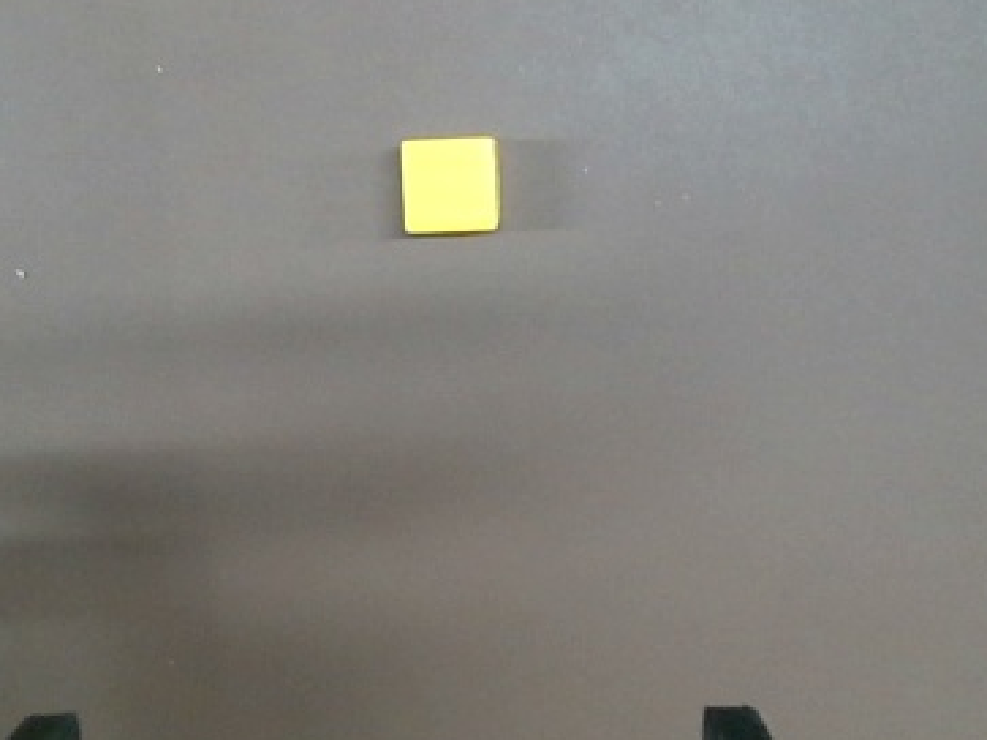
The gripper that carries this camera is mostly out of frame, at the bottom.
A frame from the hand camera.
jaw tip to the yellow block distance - 45 cm.
